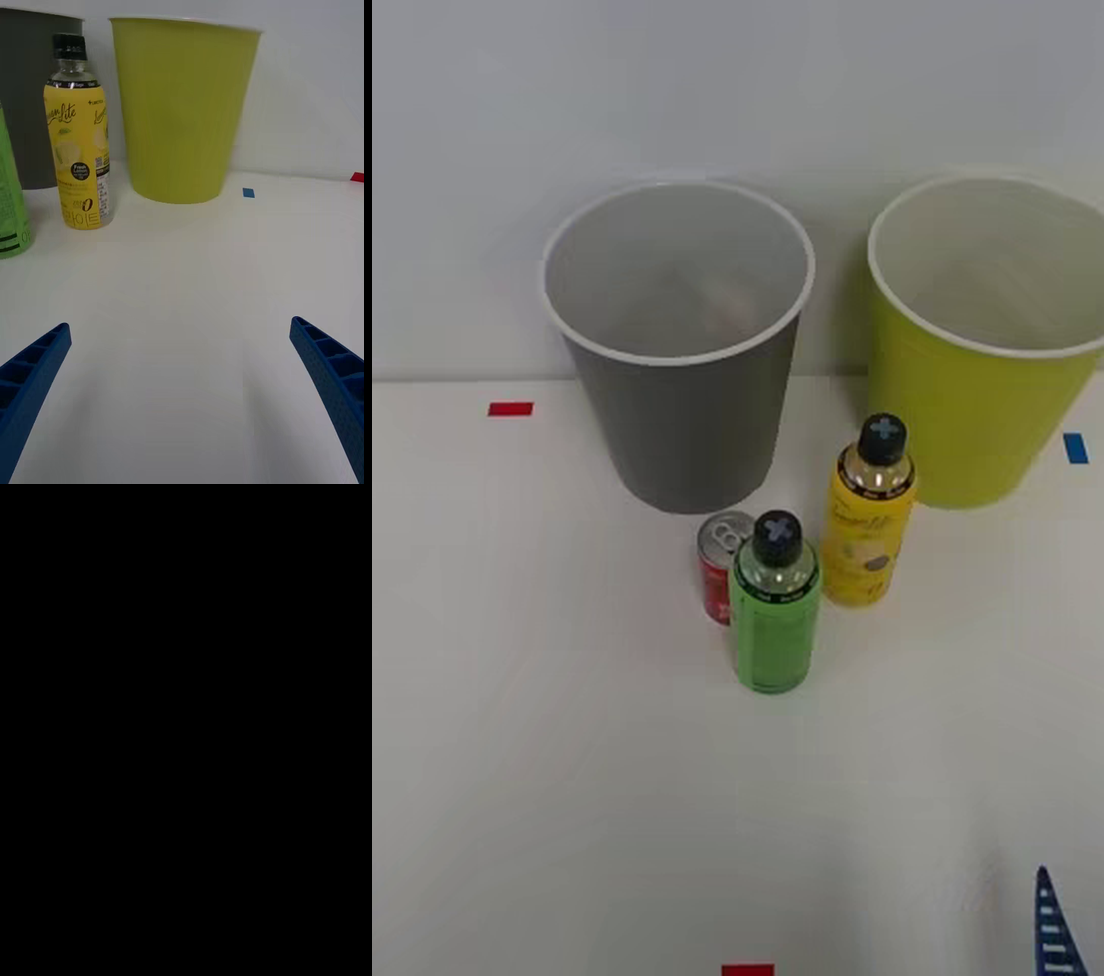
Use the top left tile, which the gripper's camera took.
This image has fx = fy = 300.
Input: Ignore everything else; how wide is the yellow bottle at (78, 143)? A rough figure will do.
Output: 62 millimetres
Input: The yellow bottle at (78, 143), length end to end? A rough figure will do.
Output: 205 millimetres
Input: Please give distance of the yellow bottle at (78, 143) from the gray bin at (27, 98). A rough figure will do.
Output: 149 millimetres
